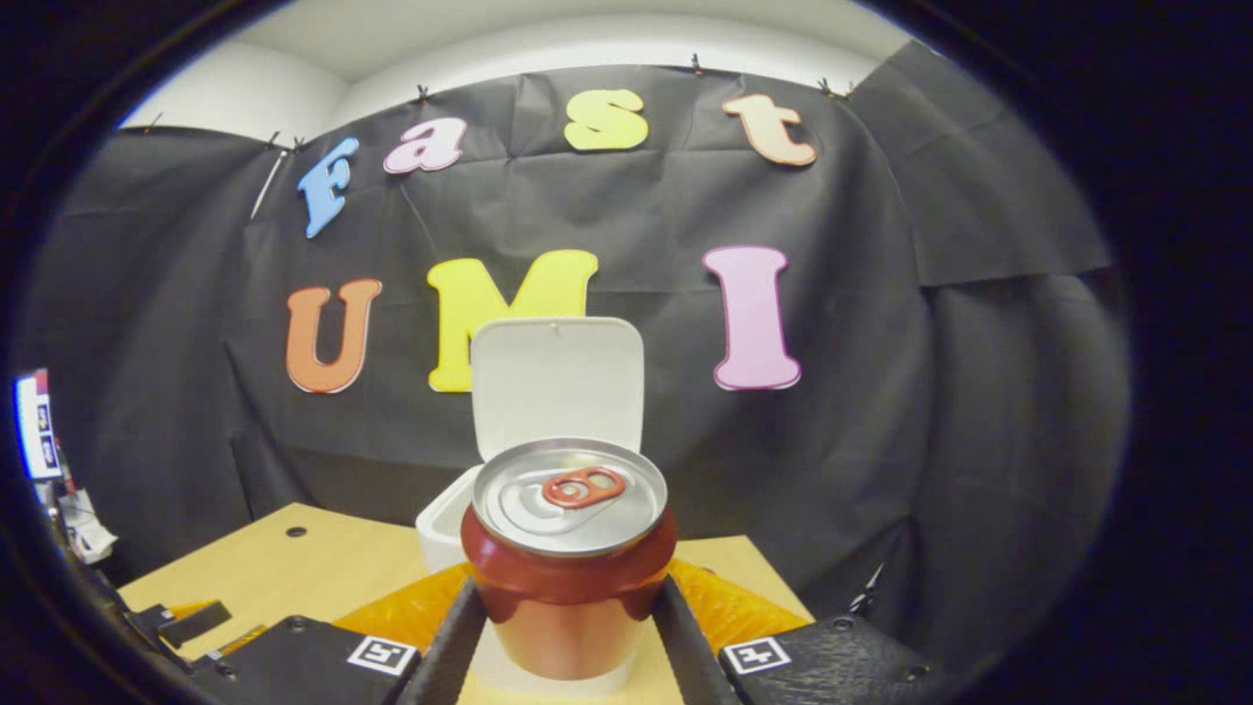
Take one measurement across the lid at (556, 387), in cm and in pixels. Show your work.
Physical span ~ 19.1 cm
Edge pixels: (473, 390), (643, 384)
Span in pixels = sqrt((643 - 473)**2 + (390 - 384)**2) = 170 px
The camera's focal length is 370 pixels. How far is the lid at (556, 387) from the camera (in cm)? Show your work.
Depth = focal length * physical span / span in pixels = 370 * 19.1 / 170 = 41.6 cm
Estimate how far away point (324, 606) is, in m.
0.424
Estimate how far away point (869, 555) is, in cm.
59.4
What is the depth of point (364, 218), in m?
0.714
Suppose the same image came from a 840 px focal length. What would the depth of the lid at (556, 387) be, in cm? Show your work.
Depth = focal length * physical span / span in pixels = 840 * 19.1 / 170 = 94.4 cm
